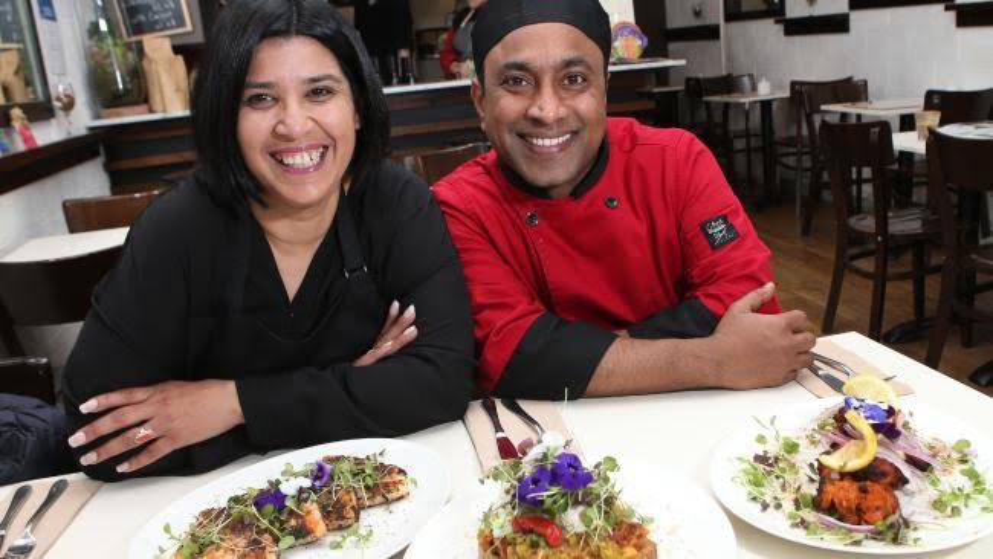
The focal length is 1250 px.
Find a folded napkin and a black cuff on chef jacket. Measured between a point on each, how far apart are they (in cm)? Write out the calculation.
Folded napkin: at (848, 361), depth ≈ 147.4 cm
Black cuff on chef jacket: at (553, 359), depth ≈ 146.7 cm
Gap across the image ≈ 34.7 cm
Depth gap = 147.4 - 146.7 = 0.7 cm
Total distance = √(gap across the image² + depth gap²) = √(34.7² + 0.7²) = 34.7 cm
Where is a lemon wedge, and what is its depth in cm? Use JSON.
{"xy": [853, 448], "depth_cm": 116.3}
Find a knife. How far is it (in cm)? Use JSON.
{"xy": [500, 432], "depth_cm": 136.8}
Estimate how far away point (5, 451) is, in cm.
153.7
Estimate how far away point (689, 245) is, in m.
1.69
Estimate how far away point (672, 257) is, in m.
1.73
